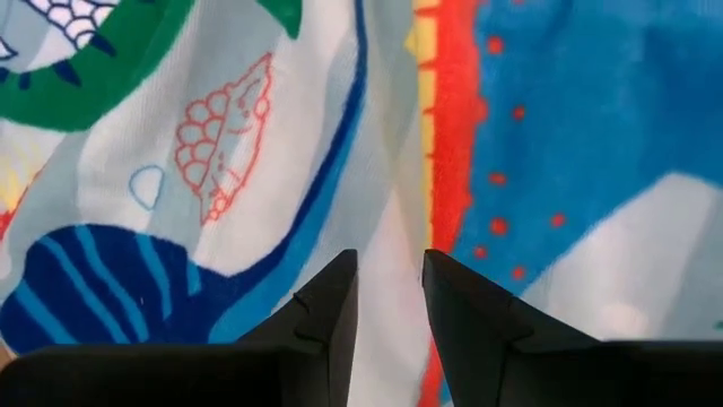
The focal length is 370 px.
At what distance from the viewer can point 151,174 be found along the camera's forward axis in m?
0.181

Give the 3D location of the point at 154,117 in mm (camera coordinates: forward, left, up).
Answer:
(176, 100, 42)

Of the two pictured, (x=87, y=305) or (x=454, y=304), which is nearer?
(x=454, y=304)

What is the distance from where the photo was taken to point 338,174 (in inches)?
6.33

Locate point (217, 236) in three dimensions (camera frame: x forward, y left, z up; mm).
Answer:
(176, 69, -15)

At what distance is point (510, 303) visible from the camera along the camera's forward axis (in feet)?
0.232

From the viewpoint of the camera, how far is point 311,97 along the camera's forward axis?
161 millimetres

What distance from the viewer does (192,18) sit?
0.163 meters

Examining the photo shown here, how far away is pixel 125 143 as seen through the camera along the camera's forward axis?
0.181m

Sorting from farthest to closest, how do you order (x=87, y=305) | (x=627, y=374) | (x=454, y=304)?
(x=87, y=305)
(x=454, y=304)
(x=627, y=374)

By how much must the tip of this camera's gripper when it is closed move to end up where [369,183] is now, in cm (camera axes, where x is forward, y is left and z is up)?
(5.0, 0.7, 2.8)

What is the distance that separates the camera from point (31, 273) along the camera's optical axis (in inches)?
8.12

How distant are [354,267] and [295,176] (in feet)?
0.279

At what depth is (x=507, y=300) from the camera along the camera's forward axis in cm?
7.2

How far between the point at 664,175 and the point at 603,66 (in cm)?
4.6

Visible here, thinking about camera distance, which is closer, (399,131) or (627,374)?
(627,374)

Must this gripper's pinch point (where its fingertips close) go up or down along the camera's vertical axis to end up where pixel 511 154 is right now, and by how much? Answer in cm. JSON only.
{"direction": "up", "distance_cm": 3.9}

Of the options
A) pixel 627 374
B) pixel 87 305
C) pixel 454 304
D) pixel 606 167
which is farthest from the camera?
pixel 87 305

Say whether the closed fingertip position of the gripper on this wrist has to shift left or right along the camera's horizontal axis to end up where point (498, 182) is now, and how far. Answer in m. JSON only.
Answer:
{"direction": "right", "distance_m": 0.045}

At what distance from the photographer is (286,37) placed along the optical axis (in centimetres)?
16.0

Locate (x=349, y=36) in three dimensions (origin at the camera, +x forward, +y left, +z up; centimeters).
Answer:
(15.4, 0.5, 7.1)

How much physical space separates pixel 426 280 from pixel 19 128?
0.768 ft

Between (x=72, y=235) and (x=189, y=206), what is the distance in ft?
0.249

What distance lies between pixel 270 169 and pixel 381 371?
0.344ft

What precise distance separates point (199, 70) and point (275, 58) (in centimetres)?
3.8

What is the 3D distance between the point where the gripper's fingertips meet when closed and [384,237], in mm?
50

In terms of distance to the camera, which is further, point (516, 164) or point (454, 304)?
point (516, 164)
